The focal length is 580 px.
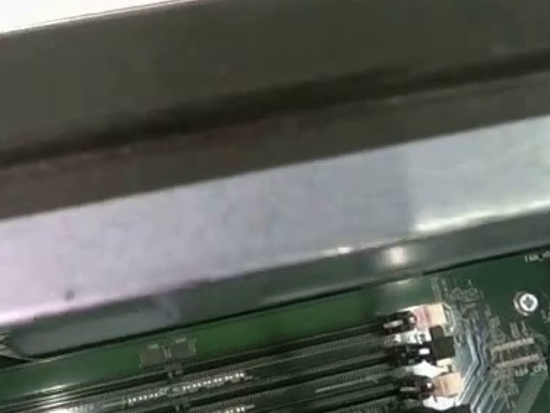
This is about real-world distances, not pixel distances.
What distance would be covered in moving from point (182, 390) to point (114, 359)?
0.023m

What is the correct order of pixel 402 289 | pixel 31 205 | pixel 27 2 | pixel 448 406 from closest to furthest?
1. pixel 31 205
2. pixel 448 406
3. pixel 402 289
4. pixel 27 2

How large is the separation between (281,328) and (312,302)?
13 millimetres

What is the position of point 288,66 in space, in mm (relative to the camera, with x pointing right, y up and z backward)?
(1, 10, -41)

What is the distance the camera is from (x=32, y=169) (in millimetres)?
38

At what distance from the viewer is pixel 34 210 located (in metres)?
0.037

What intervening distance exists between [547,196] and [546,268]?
17.7cm

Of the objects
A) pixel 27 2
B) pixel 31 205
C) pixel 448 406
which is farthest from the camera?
pixel 27 2

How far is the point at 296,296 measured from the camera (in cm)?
18.2

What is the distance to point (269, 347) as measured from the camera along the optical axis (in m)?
0.182

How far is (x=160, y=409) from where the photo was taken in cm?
17.4

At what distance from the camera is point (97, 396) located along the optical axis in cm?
17.3

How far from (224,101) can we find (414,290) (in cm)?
16.5

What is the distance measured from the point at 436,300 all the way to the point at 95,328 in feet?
0.365

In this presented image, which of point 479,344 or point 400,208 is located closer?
point 400,208

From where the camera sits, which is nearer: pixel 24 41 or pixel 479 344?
pixel 24 41

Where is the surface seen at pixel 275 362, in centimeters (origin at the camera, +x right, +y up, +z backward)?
(0.0, -5.0, -18.1)

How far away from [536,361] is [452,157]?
177 mm

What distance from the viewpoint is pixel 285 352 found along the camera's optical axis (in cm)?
18.2

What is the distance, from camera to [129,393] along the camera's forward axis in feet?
0.571

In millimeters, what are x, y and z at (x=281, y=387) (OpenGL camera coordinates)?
(2, -57, -179)

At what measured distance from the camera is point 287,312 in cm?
18.5

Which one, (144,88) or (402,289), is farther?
(402,289)
